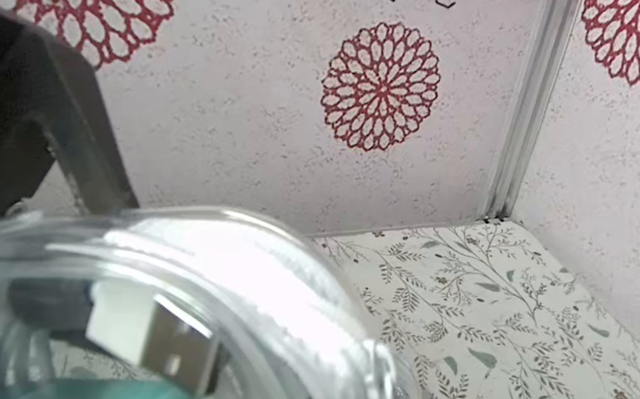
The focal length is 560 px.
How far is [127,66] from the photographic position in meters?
0.616

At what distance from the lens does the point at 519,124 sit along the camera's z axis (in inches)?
31.78

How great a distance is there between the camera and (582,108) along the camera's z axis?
0.721 meters

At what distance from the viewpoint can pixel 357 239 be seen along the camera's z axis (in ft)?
2.376

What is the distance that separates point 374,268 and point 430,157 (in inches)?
8.16

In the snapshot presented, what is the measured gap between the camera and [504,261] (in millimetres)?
729

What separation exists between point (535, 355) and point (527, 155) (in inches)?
13.09

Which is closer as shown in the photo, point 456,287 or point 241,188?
point 456,287

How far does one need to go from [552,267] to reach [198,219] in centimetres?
71.3

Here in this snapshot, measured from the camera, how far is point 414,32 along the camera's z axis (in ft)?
2.278

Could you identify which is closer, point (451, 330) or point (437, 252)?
point (451, 330)

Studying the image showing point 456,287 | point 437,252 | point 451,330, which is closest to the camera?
point 451,330

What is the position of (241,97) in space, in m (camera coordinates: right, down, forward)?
(-0.088, -0.114, 0.670)

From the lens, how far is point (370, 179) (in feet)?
2.589

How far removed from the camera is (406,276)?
0.674 meters

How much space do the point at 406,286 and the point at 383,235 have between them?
0.311 feet

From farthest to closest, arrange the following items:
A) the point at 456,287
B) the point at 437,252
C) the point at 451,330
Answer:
the point at 437,252 → the point at 456,287 → the point at 451,330

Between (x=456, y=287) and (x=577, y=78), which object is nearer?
(x=456, y=287)

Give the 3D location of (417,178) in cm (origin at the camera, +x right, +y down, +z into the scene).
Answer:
(14.8, -3.1, 81.5)

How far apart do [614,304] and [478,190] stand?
0.259 m

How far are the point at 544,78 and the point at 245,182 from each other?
0.443 metres

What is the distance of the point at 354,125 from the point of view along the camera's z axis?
73.7cm

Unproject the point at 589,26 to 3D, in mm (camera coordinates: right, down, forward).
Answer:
(367, -220, 699)
